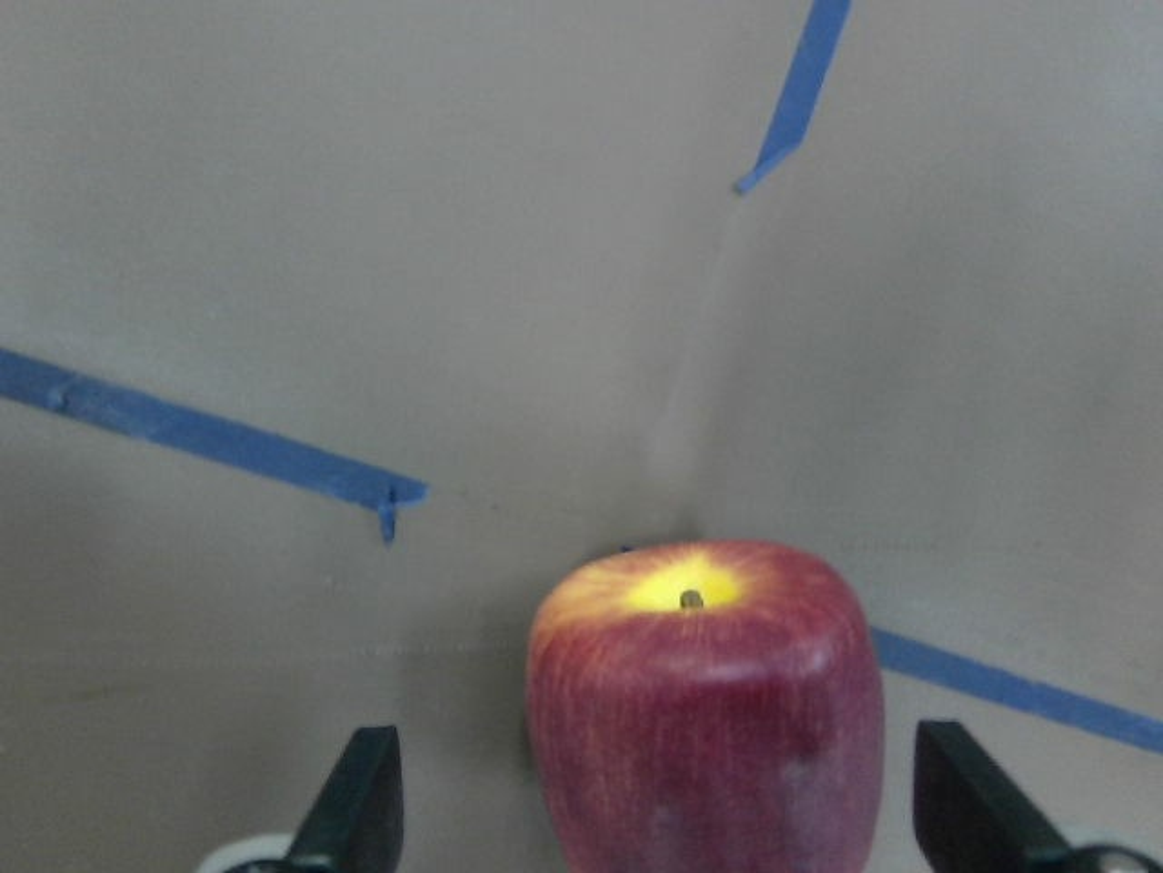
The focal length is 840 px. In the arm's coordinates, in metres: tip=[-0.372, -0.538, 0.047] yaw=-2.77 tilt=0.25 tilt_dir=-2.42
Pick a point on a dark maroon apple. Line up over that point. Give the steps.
Dark maroon apple: pixel (704, 699)
Spot straight below the gripper: (651, 742)
Offset right in the image ≈ 0.007 m
Offset up in the image ≈ 0.011 m
Image right, in the arm's axes = (cos(yaw), sin(yaw)) = (cos(-2.77), sin(-2.77)) = (-0.932, -0.363)
Image up, in the arm's axes = (-sin(yaw), cos(yaw)) = (0.363, -0.932)
Move = offset right × image right + offset up × image up = 0.007 × (-0.932, -0.363) + 0.011 × (0.363, -0.932) = (-0.003, -0.013) m
Goal = tip + move = (-0.372, -0.538) + (-0.003, -0.013) = (-0.375, -0.551) m
Length of the move = √((-0.003)² + (-0.013)²) = 0.013 m
Lined up already (within 0.02 m)? 0.013 < 0.02, so yes
